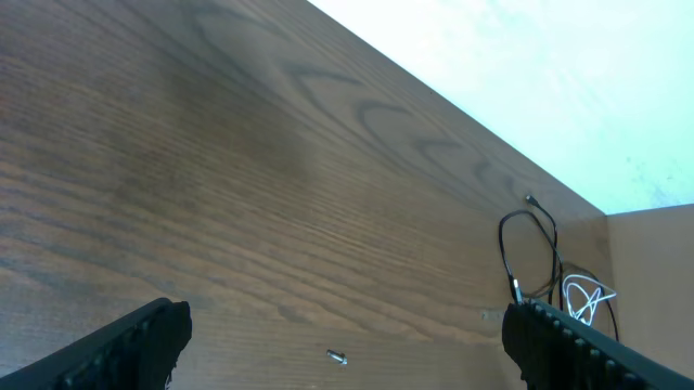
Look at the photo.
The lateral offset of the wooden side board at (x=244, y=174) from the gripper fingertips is four inches to the left.
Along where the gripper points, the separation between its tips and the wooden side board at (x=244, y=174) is nine inches.
